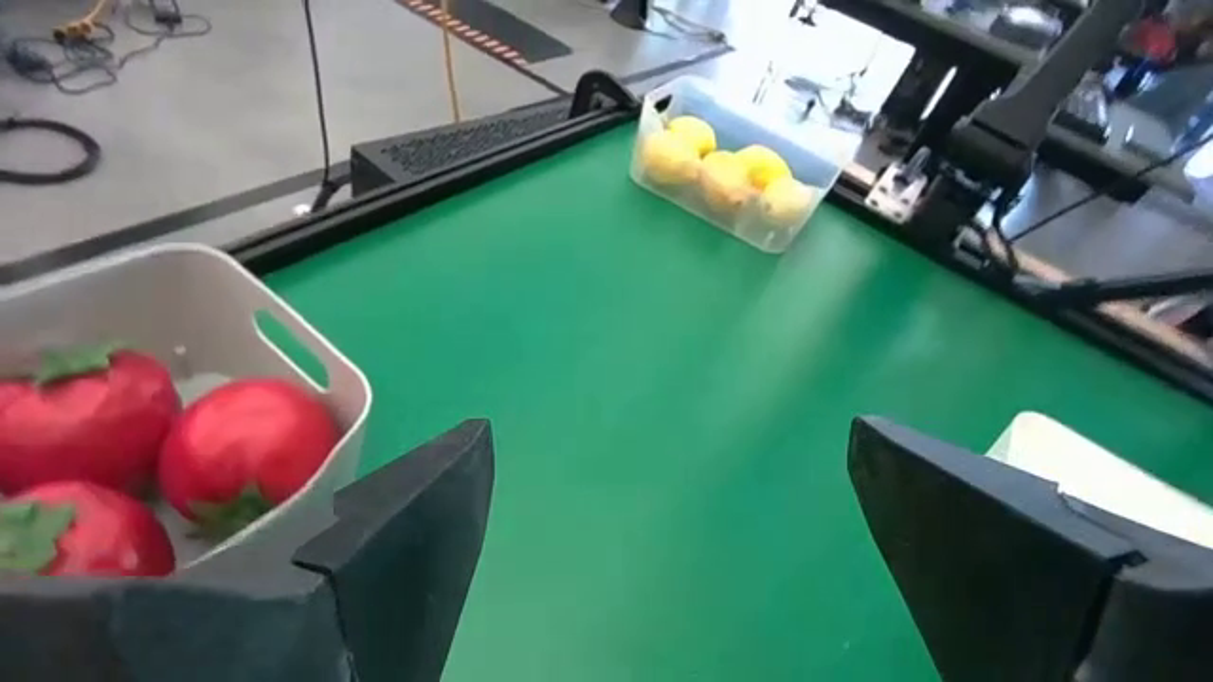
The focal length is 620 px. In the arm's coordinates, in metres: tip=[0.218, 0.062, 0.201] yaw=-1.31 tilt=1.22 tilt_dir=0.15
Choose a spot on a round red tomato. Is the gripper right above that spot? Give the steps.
Round red tomato: pixel (78, 529)
Spot straight below the gripper: below the picture
Error right in the picture ≈ -0.155 m
Error up in the picture ≈ 0.044 m
Picture right, in the arm's axes = (cos(yaw), sin(yaw)) = (cos(-1.31), sin(-1.31)) = (0.258, -0.966)
Picture up, in the arm's axes = (-sin(yaw), cos(yaw)) = (0.966, 0.258)
Move = error right × picture right + error up × picture up = -0.155 × (0.258, -0.966) + 0.044 × (0.966, 0.258) = (0.003, 0.161) m
Target = tip + move = (0.218, 0.062) + (0.003, 0.161) = (0.221, 0.223) m
Distance to move = √(0.003² + 0.161²) = 0.161 m
Lined up (within 0.02 m)? 0.161 ≥ 0.02, so no
